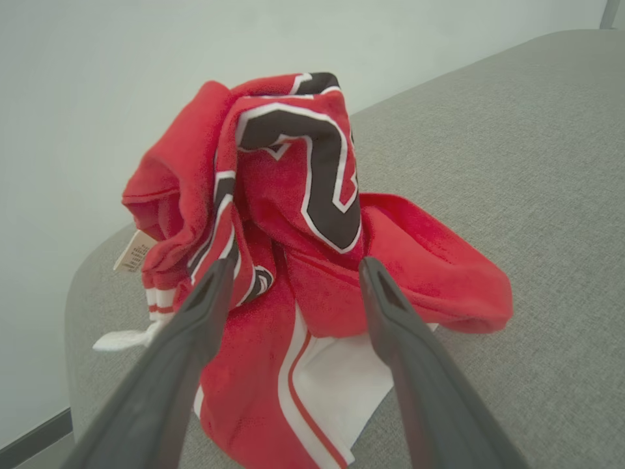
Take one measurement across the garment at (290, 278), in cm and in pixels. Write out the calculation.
Physical span ≈ 14.4 cm
Edge pixels: (165, 133), (387, 391)
Apparent span = √((387 - 165)² + (391 - 133)²) = 340 px
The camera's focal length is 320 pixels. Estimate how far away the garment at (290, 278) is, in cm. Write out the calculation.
Distance from the camera = focal length · physical span / apparent span = 320 · 14.4 / 340 = 13.6 cm
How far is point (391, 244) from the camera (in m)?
0.14
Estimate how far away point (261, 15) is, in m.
0.36
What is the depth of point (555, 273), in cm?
17.3
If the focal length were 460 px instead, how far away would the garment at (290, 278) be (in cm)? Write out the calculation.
Distance from the camera = focal length · physical span / apparent span = 460 · 14.4 / 340 = 19.5 cm
